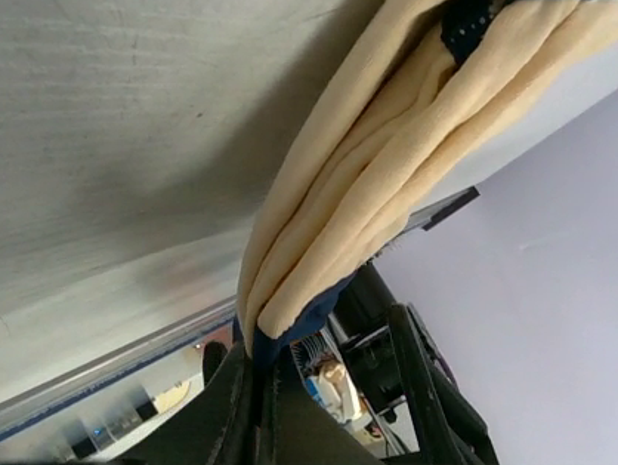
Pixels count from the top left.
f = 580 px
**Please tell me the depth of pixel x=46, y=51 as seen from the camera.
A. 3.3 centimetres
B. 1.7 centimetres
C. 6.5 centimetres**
C

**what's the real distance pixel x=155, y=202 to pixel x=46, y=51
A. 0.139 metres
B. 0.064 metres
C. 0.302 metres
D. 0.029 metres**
B

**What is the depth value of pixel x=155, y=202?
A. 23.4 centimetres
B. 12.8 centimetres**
B

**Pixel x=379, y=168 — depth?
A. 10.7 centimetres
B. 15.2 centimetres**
A

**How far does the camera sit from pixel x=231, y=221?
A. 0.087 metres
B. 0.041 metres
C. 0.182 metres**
C

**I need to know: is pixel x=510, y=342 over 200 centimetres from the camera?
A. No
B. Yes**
A

